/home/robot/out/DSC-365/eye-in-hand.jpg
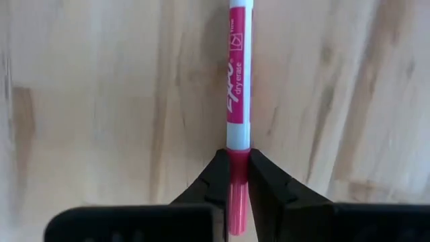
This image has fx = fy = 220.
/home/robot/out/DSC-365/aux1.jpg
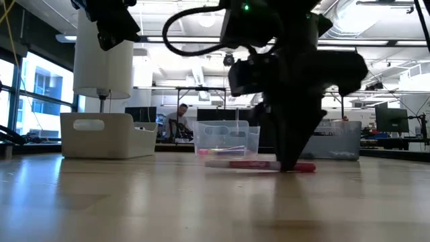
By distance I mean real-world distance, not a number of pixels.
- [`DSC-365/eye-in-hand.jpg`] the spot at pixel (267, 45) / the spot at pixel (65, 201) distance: 5.5 inches
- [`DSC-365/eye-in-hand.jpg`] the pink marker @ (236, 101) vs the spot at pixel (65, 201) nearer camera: the pink marker @ (236, 101)
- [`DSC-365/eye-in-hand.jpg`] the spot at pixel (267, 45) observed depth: 3.8 inches
